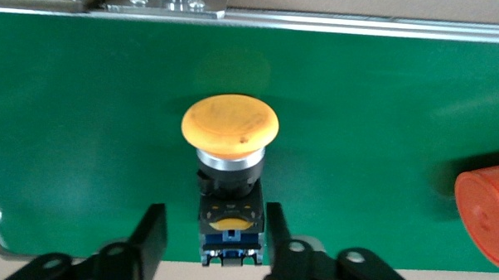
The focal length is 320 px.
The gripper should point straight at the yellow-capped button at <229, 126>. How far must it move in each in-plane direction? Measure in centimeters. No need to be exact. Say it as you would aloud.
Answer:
right one centimetre, up five centimetres
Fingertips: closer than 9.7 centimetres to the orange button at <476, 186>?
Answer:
no
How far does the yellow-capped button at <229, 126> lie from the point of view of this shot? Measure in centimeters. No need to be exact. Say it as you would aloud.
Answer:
thirteen centimetres
